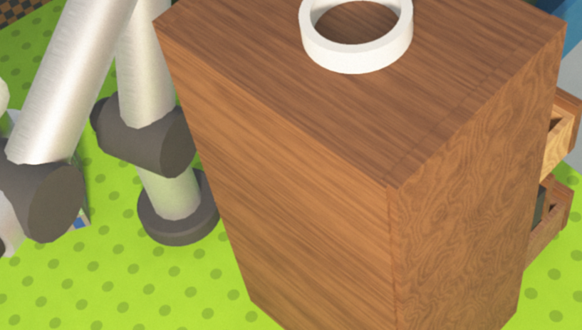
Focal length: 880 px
range to pixel x=488, y=205 (mm) = 828
distance from camera to pixel x=507, y=280 (mm) = 1029
camera-to-pixel x=119, y=70 distance (mm) = 1070
pixel x=8, y=115 distance to camera (mm) = 1364
further back: pixel x=199, y=54 or pixel x=300, y=305 = pixel x=300, y=305
